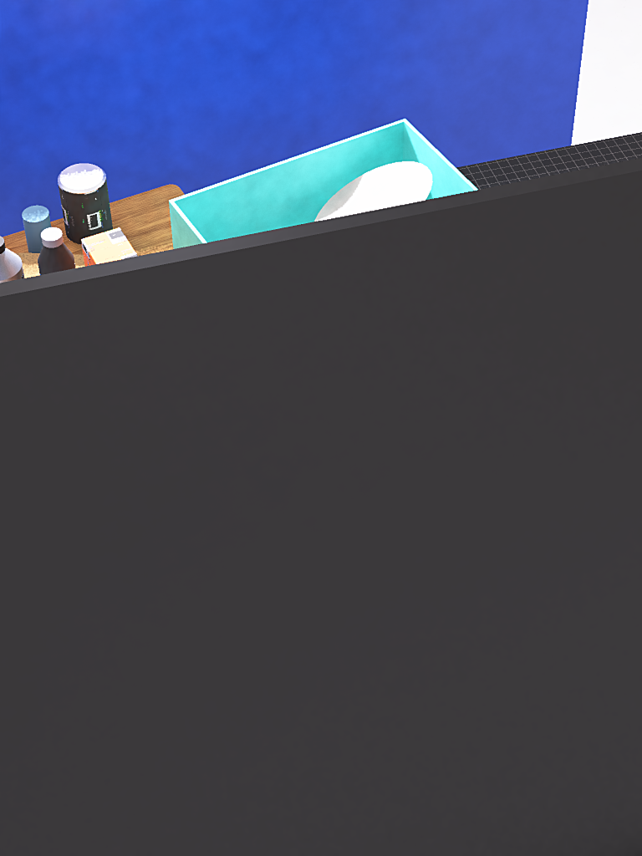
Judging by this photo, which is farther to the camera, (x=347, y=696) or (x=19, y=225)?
(x=19, y=225)

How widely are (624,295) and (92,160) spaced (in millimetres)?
1316

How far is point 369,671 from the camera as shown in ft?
7.238

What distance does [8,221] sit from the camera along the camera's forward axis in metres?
2.912

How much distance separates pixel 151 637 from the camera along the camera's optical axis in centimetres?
201.8

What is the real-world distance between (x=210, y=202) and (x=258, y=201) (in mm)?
85

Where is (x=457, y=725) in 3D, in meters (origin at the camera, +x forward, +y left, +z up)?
(2.365, -0.197, -0.429)

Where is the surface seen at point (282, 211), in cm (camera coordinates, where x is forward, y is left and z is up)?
(249.1, 5.9, 33.0)

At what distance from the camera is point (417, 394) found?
1.850 m

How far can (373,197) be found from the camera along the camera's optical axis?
96.35 inches

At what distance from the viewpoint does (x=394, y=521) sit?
6.550 feet

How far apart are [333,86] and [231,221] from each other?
56.8cm

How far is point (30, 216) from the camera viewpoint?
2.507 metres

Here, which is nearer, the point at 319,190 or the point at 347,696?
the point at 347,696

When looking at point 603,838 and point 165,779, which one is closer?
point 165,779

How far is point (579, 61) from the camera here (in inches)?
119.30

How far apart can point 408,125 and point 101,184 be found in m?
0.476

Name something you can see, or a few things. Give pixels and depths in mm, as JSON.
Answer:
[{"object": "cylinder", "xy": [35, 226], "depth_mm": 2504}]
